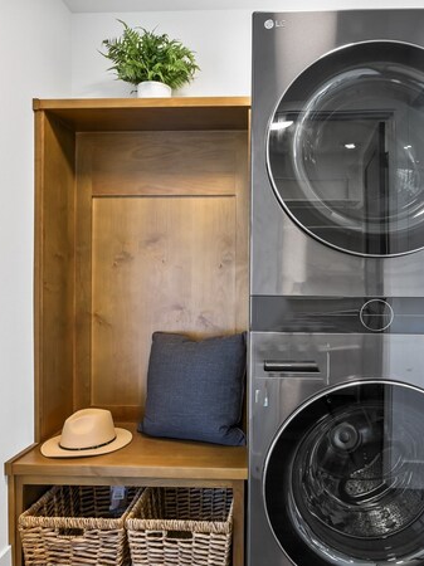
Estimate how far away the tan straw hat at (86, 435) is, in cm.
176.5
